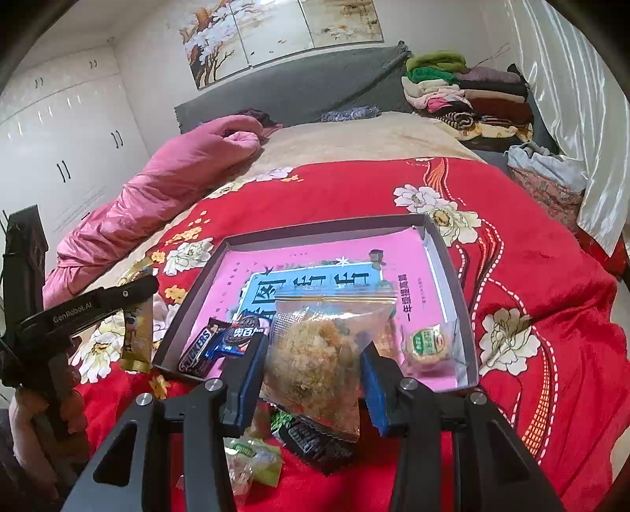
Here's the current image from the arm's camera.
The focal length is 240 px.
In terms of distance to the camera, between the spot at column 349, row 431 and the spot at column 398, row 114 the larger belongs to the spot at column 398, row 114.
Comparing how far the spot at column 471, row 192 and the spot at column 346, row 109 are from the camera, the farther is the spot at column 346, row 109.
The camera is separated from the spot at column 424, row 227 by 0.282 m.
The camera is separated from the spot at column 403, row 286 by 0.240 m.
The camera's distance to the spot at column 491, row 345 comes out to 0.170 m.
